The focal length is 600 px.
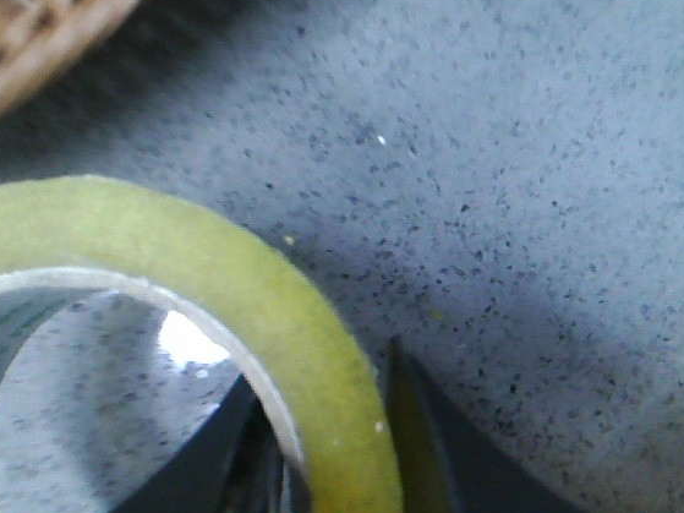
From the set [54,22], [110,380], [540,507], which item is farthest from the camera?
[110,380]

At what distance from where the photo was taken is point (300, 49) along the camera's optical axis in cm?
20.4

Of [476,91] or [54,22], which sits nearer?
[54,22]

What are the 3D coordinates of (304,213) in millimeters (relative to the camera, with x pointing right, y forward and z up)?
(-13, 201, 14)

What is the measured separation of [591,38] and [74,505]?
230 mm

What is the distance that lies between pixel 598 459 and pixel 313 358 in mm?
141

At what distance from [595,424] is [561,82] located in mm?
113

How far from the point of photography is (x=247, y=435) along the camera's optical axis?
0.088 metres

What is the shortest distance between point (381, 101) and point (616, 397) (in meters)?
0.124

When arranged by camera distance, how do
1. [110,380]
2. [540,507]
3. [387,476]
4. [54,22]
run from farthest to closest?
[110,380] > [54,22] > [387,476] > [540,507]

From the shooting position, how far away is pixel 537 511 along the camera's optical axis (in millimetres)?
68

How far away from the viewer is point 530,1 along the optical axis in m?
0.208

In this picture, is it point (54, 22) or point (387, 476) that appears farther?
point (54, 22)

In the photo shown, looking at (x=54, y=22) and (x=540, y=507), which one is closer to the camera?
(x=540, y=507)

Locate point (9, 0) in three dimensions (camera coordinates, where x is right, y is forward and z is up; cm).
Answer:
(-10.5, 18.7, 8.1)

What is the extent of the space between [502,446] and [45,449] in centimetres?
14.7

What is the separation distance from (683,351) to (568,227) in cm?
5.4

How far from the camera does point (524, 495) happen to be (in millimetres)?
71

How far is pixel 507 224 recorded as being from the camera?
8.01 inches

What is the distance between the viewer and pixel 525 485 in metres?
0.073

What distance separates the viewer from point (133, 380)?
0.196m

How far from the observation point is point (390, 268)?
0.201m

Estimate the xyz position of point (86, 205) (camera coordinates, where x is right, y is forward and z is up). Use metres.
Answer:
(-0.044, 0.102, 0.009)
